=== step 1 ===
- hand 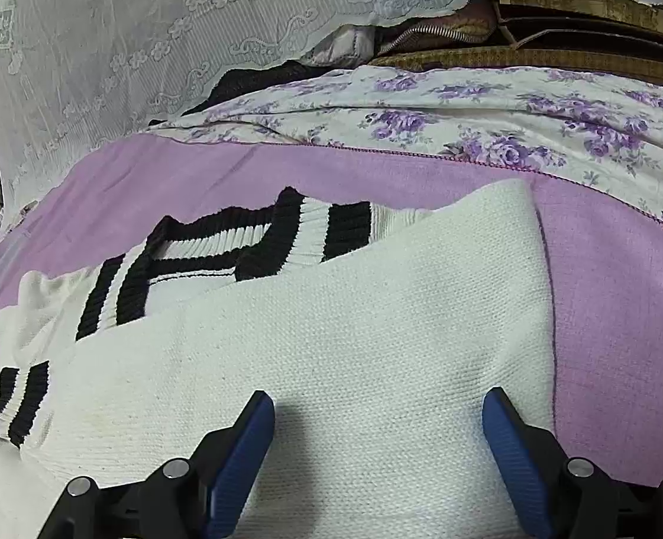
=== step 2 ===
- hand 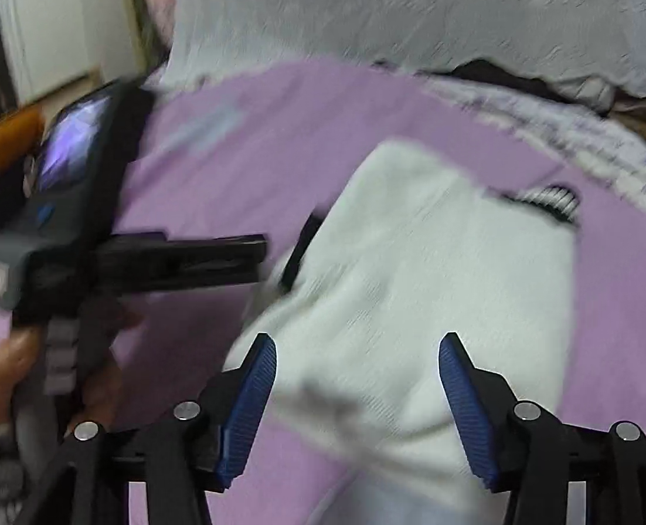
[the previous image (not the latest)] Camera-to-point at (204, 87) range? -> 59 cm
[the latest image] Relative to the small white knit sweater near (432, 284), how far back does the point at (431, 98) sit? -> 30 cm
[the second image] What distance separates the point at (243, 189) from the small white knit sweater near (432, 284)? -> 24 cm
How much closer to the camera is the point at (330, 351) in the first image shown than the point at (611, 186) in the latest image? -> 16 cm
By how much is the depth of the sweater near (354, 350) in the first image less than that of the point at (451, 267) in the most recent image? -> 7 cm
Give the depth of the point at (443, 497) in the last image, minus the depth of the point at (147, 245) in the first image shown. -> -13 cm
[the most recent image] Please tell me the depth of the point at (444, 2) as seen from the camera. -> 52 cm
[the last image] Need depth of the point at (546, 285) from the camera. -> 18 cm
